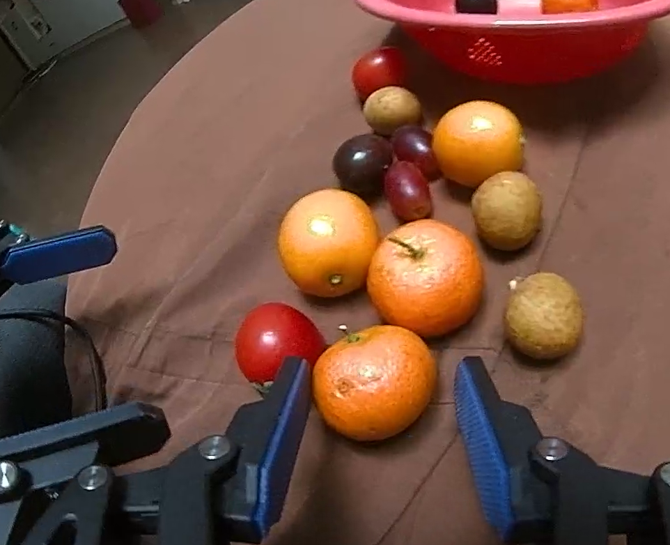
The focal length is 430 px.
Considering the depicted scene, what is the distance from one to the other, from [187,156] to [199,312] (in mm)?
128

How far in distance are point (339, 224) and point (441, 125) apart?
58 mm

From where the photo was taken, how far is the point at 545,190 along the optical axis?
0.506 feet

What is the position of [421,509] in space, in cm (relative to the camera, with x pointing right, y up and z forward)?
(2.5, -7.2, 11.4)

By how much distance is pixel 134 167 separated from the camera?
0.954ft

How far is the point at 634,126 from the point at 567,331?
0.12m

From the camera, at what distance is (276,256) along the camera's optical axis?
0.19 meters

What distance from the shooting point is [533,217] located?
0.13 metres

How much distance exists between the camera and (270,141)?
23.7 centimetres

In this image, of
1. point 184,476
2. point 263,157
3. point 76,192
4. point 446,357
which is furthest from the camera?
point 76,192

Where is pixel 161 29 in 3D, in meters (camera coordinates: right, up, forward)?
(-1.135, 1.496, 2.213)

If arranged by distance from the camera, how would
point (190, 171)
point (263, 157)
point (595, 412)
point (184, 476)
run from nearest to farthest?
point (184, 476) < point (595, 412) < point (263, 157) < point (190, 171)

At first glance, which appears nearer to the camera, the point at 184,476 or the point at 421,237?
the point at 184,476

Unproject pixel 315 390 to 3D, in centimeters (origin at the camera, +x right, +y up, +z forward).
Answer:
(-0.6, -3.4, 12.0)

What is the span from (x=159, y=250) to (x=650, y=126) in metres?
0.26

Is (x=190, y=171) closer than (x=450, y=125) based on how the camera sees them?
No

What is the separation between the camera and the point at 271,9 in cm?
37.8

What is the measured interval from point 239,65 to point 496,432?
0.33 meters

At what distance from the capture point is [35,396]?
194 mm

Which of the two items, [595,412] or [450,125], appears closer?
[595,412]

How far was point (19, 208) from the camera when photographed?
1.74 meters

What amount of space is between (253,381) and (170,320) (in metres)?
0.08

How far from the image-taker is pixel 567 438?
0.11 meters
